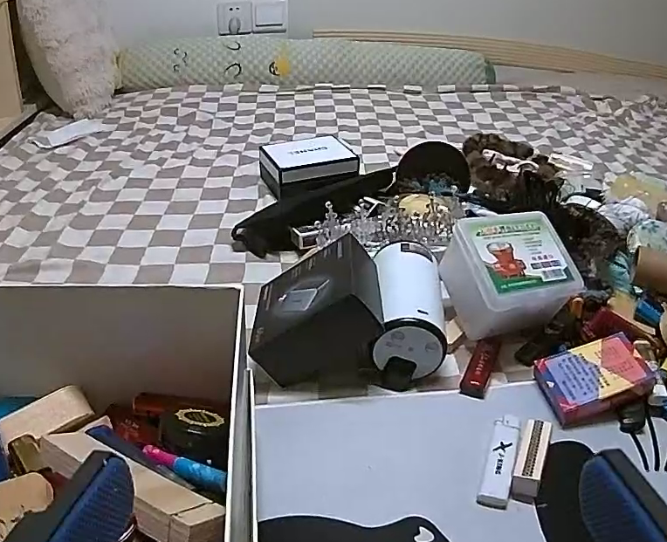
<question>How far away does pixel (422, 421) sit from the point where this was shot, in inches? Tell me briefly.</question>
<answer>Pixel (422, 421) is at a depth of 15.3 inches.</answer>
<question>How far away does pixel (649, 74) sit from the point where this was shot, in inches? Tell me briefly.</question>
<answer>Pixel (649, 74) is at a depth of 52.6 inches.</answer>
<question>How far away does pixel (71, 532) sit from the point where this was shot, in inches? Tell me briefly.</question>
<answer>Pixel (71, 532) is at a depth of 3.1 inches.</answer>
